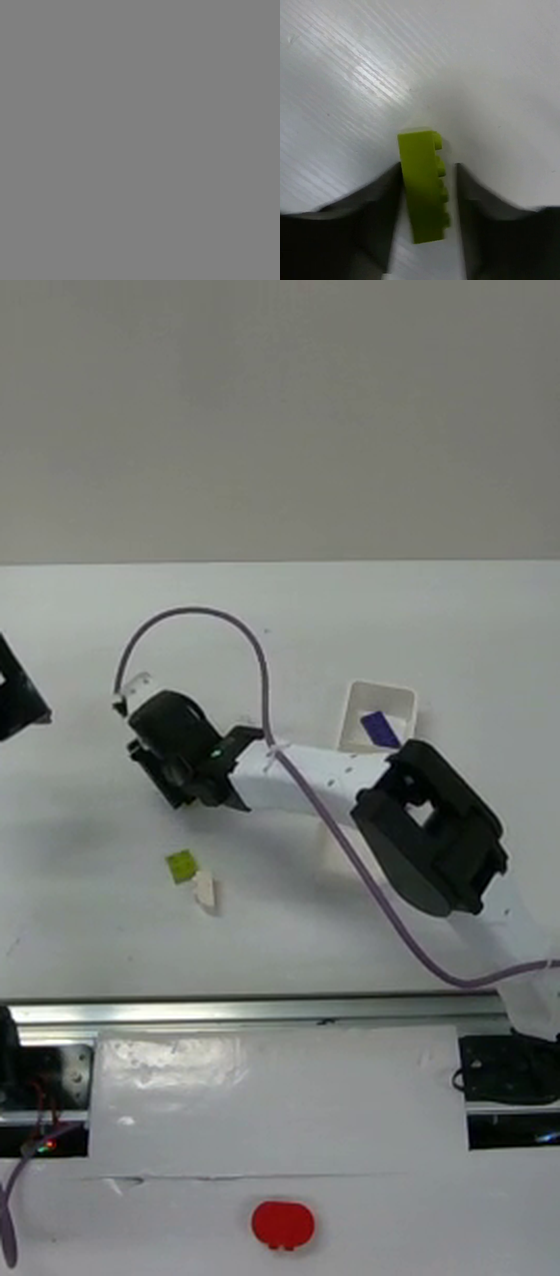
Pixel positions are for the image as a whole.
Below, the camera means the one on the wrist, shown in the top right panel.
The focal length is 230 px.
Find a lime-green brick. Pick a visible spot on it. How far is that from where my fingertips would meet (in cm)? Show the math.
Where the fingertips would meet: pixel (428, 167), depth ≈ 14.9 cm
Lime-green brick: pixel (421, 199), depth ≈ 12.6 cm
Ahead = object depth − fingertip depth = 12.6 − 14.9 = -2.3 cm
Right of the fingertips ≈ -0.3 cm
Down from the fingertips ≈ 1.5 cm
Distance = √(ahead² + right² + down²) = √((-2.3)² + (-0.3)² + 1.5²) = 2.8 cm
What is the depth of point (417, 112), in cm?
14.9
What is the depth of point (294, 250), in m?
0.042
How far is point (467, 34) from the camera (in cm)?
14.7
